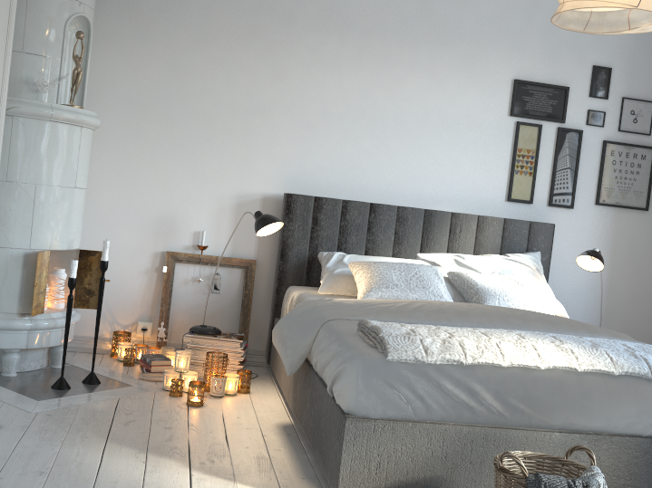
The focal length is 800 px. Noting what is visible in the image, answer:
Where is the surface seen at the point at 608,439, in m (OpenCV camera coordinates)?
(1.00, 0.69, 2.87)

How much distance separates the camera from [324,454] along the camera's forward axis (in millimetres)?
2971

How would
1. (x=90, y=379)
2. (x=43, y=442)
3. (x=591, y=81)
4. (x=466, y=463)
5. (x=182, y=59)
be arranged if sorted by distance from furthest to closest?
(x=591, y=81)
(x=182, y=59)
(x=90, y=379)
(x=43, y=442)
(x=466, y=463)

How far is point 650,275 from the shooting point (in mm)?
5272

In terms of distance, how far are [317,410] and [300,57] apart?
2.38 meters

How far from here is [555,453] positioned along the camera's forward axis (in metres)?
2.83

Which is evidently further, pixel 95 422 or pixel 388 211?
pixel 388 211

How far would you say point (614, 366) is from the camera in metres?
2.89

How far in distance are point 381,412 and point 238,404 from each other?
4.45 feet

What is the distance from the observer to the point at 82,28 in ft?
13.5

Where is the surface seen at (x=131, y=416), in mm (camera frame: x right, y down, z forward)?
(-844, 749, 3511)

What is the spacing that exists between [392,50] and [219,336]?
200cm

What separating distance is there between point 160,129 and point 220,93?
1.36 ft

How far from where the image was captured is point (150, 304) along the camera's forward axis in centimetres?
472

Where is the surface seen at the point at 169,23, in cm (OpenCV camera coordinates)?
(-91, -128, 461)

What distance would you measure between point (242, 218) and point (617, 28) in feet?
9.39

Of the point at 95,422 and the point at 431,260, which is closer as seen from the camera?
the point at 95,422

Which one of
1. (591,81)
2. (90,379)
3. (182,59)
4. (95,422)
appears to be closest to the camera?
(95,422)

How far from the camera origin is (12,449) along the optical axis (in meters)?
2.92

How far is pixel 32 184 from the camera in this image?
3841 millimetres

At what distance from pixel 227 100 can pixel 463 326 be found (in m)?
2.06

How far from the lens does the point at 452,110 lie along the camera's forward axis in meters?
4.95

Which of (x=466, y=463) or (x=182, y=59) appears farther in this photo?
(x=182, y=59)
